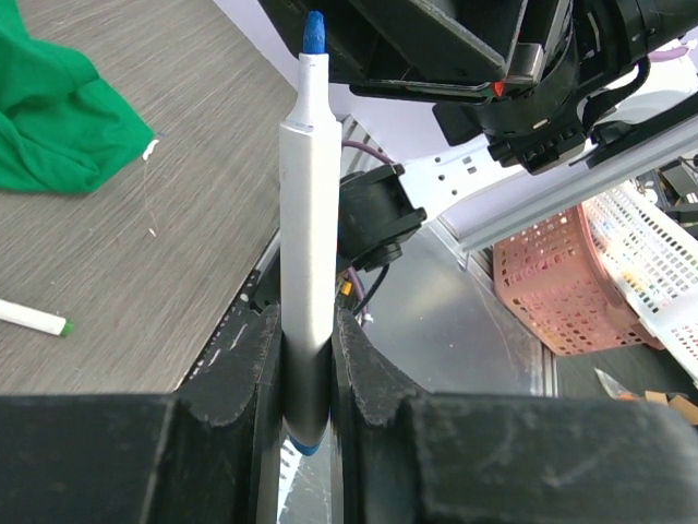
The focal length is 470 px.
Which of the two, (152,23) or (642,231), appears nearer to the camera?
(152,23)

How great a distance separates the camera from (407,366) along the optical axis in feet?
1.919

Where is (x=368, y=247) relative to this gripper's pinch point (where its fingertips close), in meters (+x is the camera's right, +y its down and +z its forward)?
(0.031, -0.032, 0.277)

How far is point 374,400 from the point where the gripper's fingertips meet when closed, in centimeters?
7.3

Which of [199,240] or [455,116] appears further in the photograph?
[199,240]

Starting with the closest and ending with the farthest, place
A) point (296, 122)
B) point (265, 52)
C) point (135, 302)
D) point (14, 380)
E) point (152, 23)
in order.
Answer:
1. point (296, 122)
2. point (14, 380)
3. point (135, 302)
4. point (152, 23)
5. point (265, 52)

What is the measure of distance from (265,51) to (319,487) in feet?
1.822

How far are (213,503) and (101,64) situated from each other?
1.625ft

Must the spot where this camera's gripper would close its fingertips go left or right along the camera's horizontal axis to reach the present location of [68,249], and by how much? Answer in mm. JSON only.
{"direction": "left", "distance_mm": 202}

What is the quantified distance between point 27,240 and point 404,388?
34.8 cm

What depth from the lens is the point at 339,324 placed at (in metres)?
0.123

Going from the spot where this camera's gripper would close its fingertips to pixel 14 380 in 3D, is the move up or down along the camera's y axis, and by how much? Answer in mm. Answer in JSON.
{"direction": "down", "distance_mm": 59}

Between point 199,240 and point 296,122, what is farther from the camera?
point 199,240

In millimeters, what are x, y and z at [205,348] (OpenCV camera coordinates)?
(-125, 75, 400)

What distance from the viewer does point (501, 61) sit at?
0.119m

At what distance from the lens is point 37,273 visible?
1.061ft

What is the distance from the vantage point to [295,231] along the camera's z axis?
10.0cm

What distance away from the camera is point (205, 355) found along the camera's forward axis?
1.297 feet

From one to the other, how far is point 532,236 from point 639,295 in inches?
7.66

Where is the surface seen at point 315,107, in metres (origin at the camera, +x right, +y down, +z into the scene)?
(-0.006, -0.029, 0.090)

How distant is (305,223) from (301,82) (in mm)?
27

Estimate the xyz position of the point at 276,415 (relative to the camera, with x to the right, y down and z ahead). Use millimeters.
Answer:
(-17, 36, 110)

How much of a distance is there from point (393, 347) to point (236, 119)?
332mm

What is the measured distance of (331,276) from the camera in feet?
0.349

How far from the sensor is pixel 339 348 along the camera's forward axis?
4.14 inches

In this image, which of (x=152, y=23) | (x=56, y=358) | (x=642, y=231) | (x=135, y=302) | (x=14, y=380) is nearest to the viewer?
(x=14, y=380)

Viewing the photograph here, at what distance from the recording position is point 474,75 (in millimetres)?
124
